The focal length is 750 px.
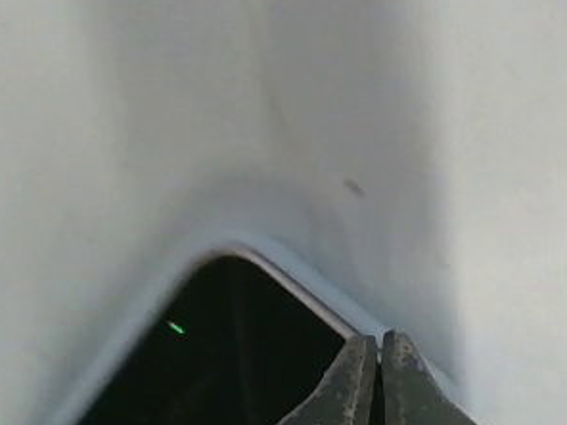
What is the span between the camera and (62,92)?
0.17 meters

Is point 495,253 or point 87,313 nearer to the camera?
point 495,253

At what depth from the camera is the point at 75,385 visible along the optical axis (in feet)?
0.58

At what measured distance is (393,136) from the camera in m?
0.15

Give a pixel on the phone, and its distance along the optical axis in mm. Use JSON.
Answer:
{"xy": [211, 370], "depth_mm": 159}

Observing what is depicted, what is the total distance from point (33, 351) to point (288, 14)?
0.10m

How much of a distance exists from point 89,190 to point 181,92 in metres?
0.03

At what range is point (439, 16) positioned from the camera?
150 mm

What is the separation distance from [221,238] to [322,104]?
3.6 centimetres

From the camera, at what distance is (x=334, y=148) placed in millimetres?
157

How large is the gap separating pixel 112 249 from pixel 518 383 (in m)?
0.09

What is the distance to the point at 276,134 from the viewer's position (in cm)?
15.9

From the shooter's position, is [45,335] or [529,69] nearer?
[529,69]

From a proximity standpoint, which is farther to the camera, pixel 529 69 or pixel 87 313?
pixel 87 313

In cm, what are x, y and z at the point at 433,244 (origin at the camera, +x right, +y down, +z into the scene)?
(3.1, 0.6, 15.5)

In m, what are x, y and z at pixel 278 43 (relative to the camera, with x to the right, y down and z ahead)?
(-0.001, -0.035, 0.157)

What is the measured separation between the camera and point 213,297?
15.9 cm

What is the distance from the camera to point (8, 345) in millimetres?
179
